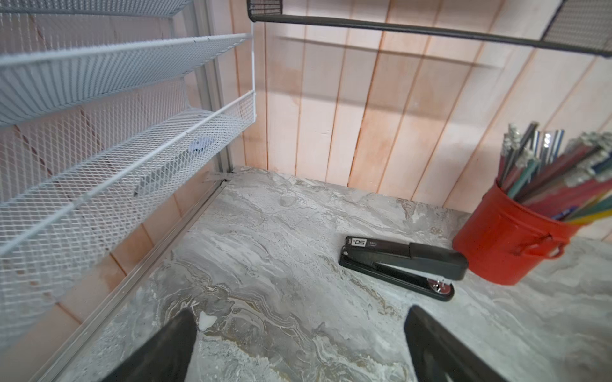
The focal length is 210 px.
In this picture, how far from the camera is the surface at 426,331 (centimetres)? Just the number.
7.8
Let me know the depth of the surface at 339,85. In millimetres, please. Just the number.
375
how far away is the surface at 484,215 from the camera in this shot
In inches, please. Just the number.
11.5
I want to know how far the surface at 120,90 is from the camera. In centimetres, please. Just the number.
23.6
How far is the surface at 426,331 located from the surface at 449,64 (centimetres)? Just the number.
38.8
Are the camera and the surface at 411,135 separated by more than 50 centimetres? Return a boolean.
false
